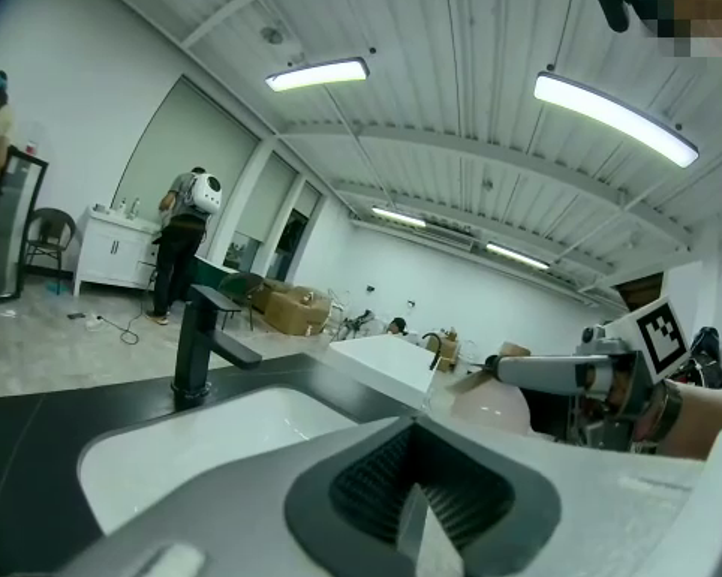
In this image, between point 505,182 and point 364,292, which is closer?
point 505,182

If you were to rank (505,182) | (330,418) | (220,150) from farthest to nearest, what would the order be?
(220,150)
(505,182)
(330,418)

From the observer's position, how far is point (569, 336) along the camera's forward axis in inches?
134.98

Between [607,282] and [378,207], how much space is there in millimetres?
4614

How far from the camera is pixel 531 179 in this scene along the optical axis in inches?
79.69

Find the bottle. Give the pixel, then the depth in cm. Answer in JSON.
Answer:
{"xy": [486, 403], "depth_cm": 16.3}

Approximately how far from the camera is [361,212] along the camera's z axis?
16.363 ft

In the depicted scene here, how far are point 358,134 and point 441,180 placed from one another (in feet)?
4.413

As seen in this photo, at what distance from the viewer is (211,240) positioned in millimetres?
3320

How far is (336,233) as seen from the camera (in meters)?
5.005

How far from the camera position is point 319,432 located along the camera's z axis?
0.420m

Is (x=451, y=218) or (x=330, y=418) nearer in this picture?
(x=330, y=418)

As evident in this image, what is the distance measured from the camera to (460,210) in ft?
11.663

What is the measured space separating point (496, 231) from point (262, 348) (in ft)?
12.348

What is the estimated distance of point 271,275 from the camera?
459.0 cm

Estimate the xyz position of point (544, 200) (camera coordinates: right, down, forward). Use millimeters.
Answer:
(2262, -1194, 2203)

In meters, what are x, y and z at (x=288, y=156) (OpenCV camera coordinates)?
(-1.330, -2.292, 3.739)

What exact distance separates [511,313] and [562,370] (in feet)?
15.742
